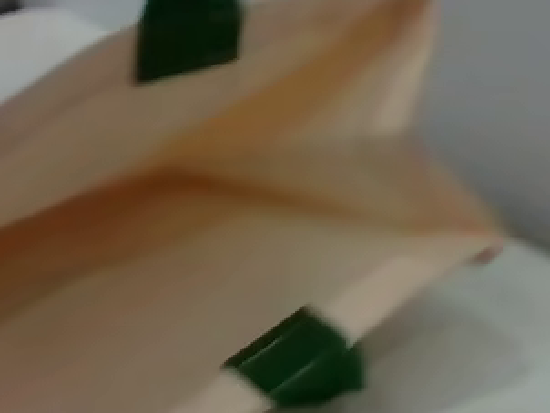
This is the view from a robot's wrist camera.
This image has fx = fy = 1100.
<question>Tell me if pixel x=91, y=393 is farther away than pixel x=42, y=39. Reply YES or NO.</question>
<answer>NO</answer>
<question>Give the pixel coordinates of the handbag.</question>
<answer>x=51, y=344</answer>
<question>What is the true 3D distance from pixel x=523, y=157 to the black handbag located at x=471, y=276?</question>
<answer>I can't spot any black handbag.</answer>
<question>What depth would a depth sensor at the camera report for pixel x=459, y=382?</question>
<answer>43.0 centimetres</answer>
